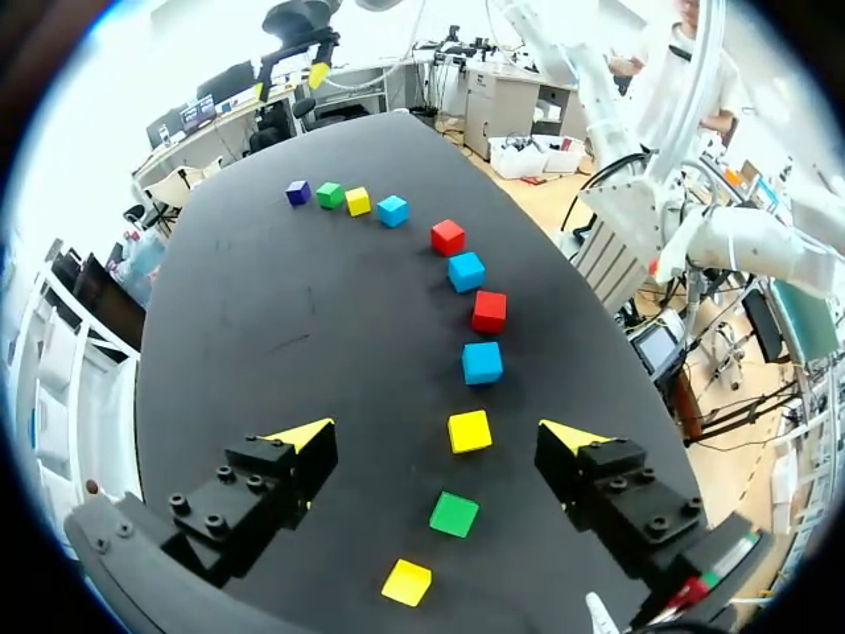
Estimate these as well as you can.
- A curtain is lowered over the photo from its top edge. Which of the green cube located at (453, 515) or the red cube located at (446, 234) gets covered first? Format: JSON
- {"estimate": "the red cube"}
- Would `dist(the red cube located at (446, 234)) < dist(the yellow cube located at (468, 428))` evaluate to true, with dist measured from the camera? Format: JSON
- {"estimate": "no"}
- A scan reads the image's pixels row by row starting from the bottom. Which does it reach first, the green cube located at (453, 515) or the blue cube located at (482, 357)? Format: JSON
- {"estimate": "the green cube"}
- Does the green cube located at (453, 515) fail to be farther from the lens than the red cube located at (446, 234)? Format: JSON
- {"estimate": "yes"}
